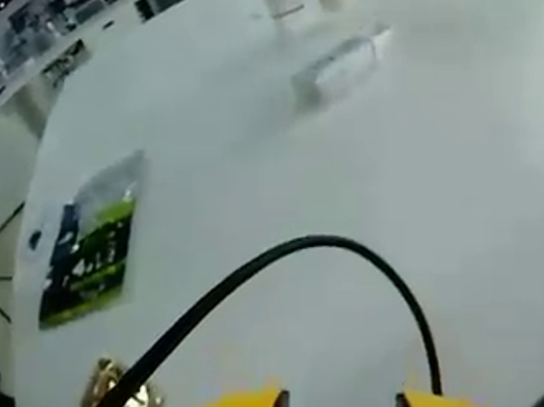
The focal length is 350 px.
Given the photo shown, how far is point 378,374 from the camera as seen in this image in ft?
0.45

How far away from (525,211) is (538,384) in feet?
0.32

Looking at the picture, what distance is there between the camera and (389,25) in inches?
14.08

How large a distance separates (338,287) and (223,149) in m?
0.16

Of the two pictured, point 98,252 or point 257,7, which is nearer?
point 98,252

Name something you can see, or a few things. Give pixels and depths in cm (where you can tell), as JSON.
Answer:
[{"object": "broad white bench", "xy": [493, 167], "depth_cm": 18.6}, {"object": "black cable", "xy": [299, 244]}, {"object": "green leaflet", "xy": [91, 246], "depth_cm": 27.4}, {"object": "pale product", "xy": [338, 63], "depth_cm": 27.2}]

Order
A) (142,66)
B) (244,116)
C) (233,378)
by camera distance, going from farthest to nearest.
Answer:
1. (142,66)
2. (244,116)
3. (233,378)

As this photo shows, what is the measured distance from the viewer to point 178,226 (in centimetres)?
24.8

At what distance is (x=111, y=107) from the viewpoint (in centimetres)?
47.8

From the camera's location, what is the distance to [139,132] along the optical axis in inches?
14.77

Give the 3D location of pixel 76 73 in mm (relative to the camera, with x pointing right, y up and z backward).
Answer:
(-570, 370, -831)

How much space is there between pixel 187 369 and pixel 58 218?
260mm

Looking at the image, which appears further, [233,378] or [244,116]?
[244,116]

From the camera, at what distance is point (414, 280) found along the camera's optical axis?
0.526 ft

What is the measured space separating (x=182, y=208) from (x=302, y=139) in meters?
0.10

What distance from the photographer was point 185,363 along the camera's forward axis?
6.96 inches

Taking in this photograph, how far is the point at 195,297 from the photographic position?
0.20m

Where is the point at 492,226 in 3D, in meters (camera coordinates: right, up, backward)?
(0.118, -0.011, -0.162)
